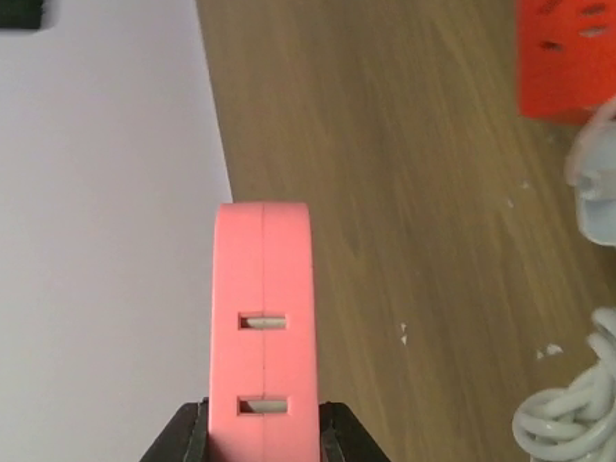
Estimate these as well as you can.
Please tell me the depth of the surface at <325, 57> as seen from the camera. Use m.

0.476 m

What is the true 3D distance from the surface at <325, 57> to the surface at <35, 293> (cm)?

37.3 cm

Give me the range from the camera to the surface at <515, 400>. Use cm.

32.6 cm

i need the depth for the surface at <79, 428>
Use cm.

51.8 cm

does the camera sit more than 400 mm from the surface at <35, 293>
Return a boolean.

True

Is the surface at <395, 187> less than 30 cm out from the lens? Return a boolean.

False

